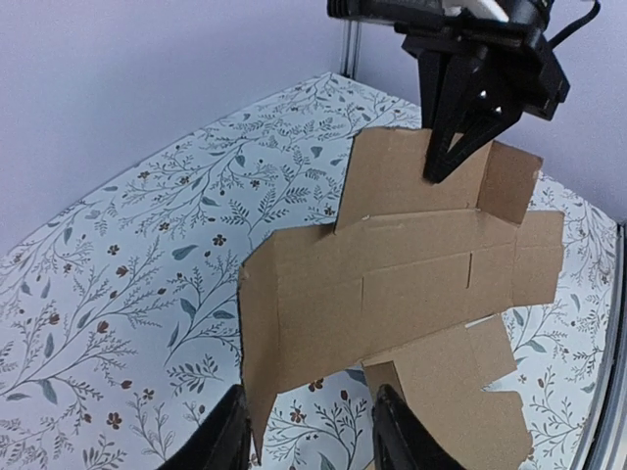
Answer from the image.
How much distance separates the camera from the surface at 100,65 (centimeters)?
approximately 35.5 cm
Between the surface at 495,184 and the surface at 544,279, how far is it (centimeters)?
approximately 14.9 cm
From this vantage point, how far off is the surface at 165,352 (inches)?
approximately 11.6 in
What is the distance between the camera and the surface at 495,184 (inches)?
approximately 8.6 in
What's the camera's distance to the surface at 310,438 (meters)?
approximately 0.250 m
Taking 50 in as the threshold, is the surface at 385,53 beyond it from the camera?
no
